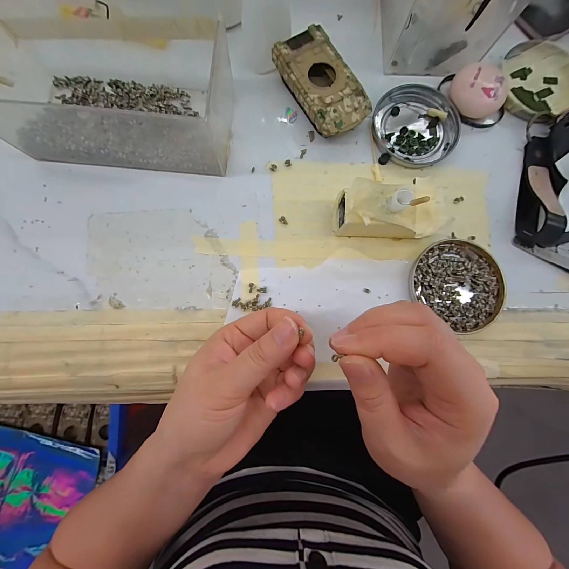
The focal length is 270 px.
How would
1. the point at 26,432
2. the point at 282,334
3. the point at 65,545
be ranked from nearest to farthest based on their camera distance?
the point at 282,334
the point at 65,545
the point at 26,432

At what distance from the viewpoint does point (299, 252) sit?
23.4cm

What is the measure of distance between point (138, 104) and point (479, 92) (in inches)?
12.07

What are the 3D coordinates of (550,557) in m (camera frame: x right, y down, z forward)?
(0.230, 0.236, 0.230)

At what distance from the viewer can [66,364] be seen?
0.688ft

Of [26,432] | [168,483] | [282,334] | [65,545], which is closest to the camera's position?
[282,334]

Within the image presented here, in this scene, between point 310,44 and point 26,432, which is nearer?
point 310,44

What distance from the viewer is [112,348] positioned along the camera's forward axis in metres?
0.213

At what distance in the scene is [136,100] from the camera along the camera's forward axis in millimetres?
244

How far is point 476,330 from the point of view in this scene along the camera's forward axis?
0.224m

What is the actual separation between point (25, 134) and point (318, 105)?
0.810 ft

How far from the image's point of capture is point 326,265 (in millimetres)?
231

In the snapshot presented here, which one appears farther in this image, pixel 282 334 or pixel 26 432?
pixel 26 432

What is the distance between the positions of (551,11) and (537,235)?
0.236m

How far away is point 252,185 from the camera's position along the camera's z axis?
0.792 feet

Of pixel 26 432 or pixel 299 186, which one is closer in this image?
pixel 299 186

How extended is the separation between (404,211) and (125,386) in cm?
26.1

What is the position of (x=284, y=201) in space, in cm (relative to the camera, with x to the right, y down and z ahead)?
(0.0, -7.5, 23.9)

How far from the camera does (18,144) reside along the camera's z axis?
0.734ft

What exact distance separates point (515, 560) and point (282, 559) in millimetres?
187

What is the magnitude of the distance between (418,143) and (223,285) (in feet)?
0.734

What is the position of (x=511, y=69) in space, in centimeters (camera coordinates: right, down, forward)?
(22.4, -21.2, 26.2)

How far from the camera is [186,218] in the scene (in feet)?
0.774
